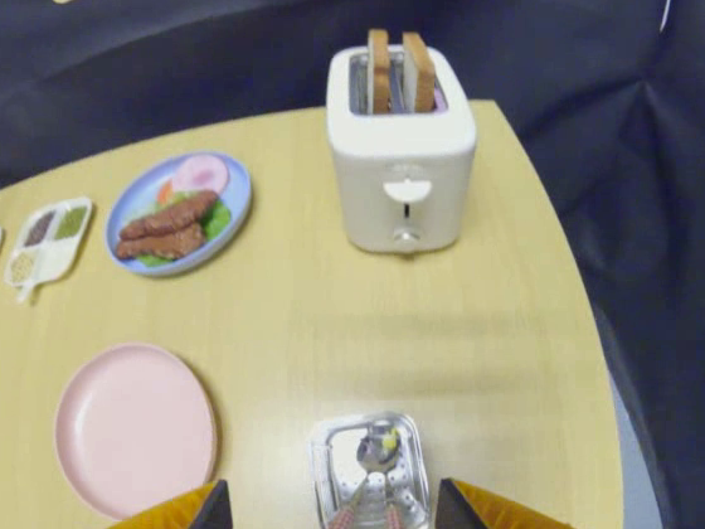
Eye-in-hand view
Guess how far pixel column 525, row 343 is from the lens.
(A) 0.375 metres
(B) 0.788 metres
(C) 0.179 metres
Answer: (A) 0.375 metres
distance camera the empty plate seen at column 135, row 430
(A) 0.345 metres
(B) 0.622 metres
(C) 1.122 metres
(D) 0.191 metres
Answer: (A) 0.345 metres
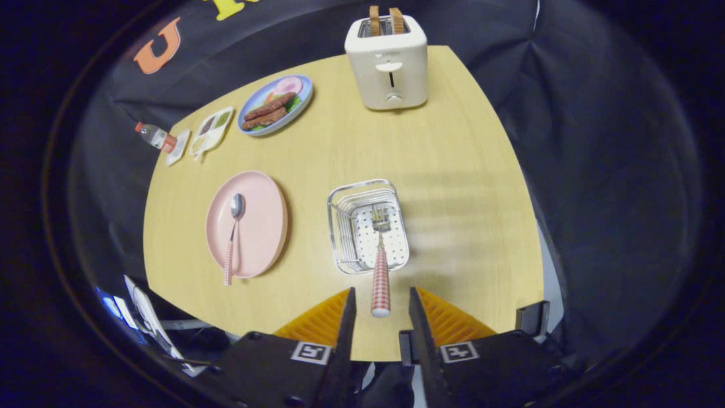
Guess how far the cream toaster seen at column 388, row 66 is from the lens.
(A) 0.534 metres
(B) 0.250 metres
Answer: (B) 0.250 metres
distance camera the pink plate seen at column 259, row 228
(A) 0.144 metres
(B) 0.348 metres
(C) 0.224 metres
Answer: (B) 0.348 metres
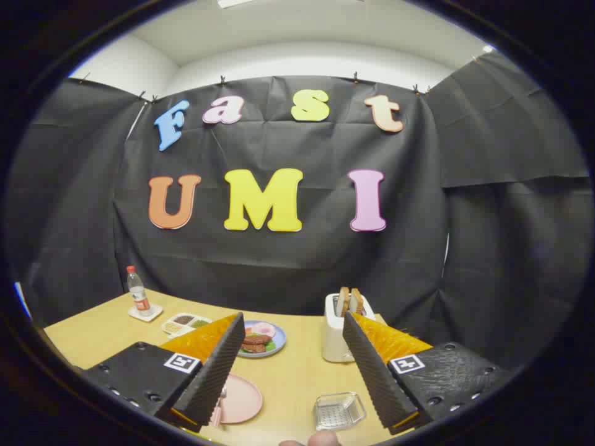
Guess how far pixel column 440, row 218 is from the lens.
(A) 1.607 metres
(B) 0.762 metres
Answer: (B) 0.762 metres
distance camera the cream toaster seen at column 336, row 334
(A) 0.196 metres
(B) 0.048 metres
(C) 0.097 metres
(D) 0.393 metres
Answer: (D) 0.393 metres
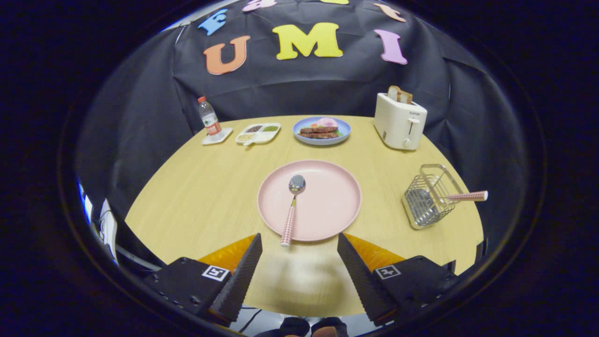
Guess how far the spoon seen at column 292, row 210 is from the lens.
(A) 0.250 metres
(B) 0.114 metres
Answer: (A) 0.250 metres
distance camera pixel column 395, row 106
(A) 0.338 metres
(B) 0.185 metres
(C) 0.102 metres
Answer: (A) 0.338 metres
